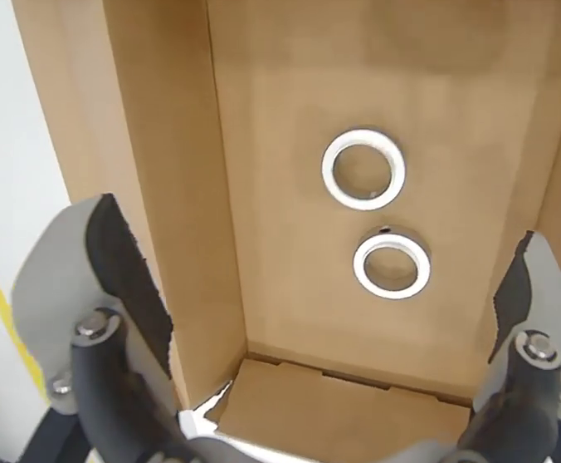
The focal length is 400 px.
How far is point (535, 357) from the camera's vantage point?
7.6 cm

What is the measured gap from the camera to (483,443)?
0.220 feet

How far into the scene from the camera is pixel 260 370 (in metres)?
0.35

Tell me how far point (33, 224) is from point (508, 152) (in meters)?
1.69

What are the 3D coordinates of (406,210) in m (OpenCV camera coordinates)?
(0.079, -0.013, 0.244)

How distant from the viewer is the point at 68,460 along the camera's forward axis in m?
0.08

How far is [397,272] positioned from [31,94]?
1.35 metres

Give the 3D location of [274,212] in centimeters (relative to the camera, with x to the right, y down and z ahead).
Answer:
(-0.4, -1.4, 28.2)

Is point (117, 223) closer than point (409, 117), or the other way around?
point (117, 223)

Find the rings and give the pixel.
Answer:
[363,167]

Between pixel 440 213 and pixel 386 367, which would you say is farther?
pixel 386 367

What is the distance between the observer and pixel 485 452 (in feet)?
0.21

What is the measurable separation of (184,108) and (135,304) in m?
0.17

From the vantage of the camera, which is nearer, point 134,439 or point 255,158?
point 134,439

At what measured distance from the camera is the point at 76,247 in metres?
0.09

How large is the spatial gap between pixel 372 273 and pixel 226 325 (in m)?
0.13

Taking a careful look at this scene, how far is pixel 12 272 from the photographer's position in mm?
1742

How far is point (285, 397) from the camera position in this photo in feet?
1.09
